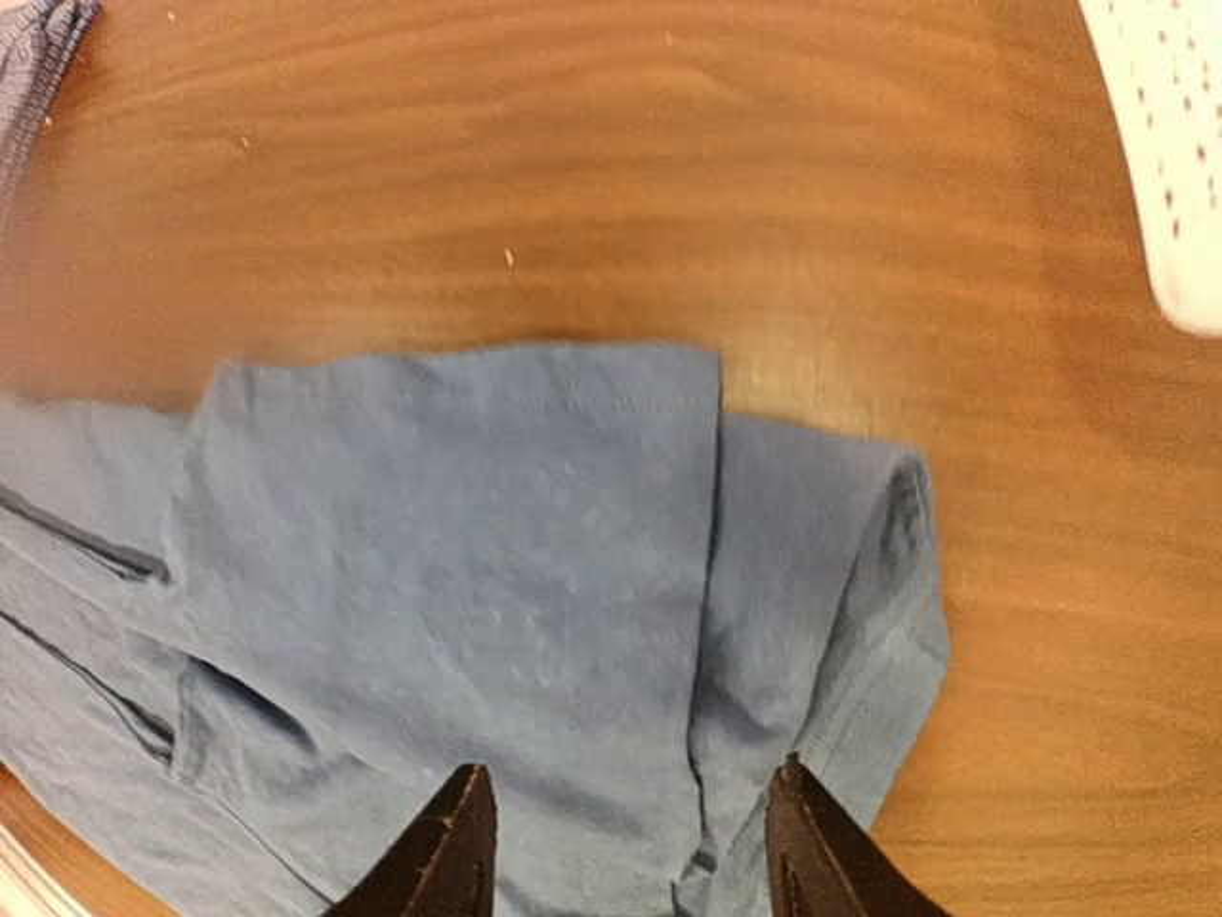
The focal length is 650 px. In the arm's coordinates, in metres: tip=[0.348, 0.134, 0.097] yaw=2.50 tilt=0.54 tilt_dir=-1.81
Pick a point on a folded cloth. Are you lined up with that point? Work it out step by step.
Folded cloth: pixel (478, 612)
Going straight down, the gripper lands at: (694, 683)
Error right in the picture ~ -0.062 m
Error up in the picture ~ 0.018 m
Picture right, in the arm's axes = (cos(yaw), sin(yaw)) = (cos(2.50), sin(2.50)) = (-0.801, 0.598)
Picture up, in the arm's axes = (-sin(yaw), cos(yaw)) = (-0.598, -0.801)
Move = error right * picture right + error up * picture up = -0.062 * (-0.801, 0.598) + 0.018 * (-0.598, -0.801) = (0.039, -0.051) m
Target = tip + move = (0.348, 0.134) + (0.039, -0.051) = (0.387, 0.083) m
Length of the move = sqrt(0.039**2 + (-0.051)**2) = 0.064 m
Lined up (within 0.02 m)? 0.064 >= 0.02, so no
